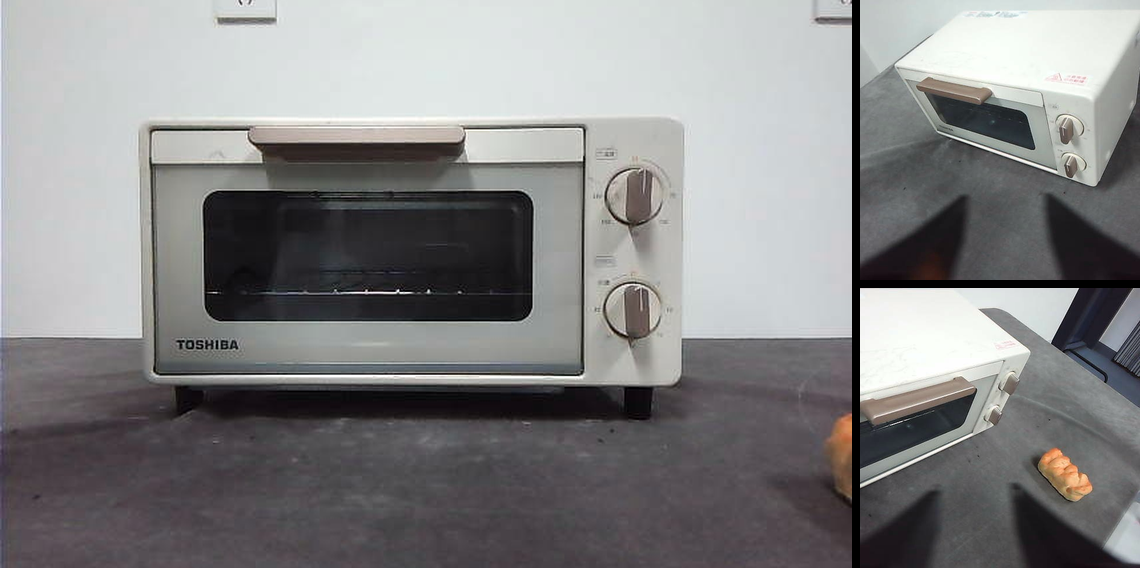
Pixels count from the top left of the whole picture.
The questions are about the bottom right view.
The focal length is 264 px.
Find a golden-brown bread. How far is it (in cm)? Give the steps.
Location: (1064, 473)
Edges: (1053, 487), (1075, 465)
Apparent size = sqrt((1075 - 1053)**2 + (487 - 465)**2) = 31 px
Real size ~ 6.0 cm
Distance from the camera = focal length * real size / apparent size = 264 * 6.0 / 31 = 51.1 cm
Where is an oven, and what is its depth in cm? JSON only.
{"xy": [903, 375], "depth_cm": 28.3}
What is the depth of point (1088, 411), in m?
0.761
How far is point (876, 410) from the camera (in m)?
0.253
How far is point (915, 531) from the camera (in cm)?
8.6
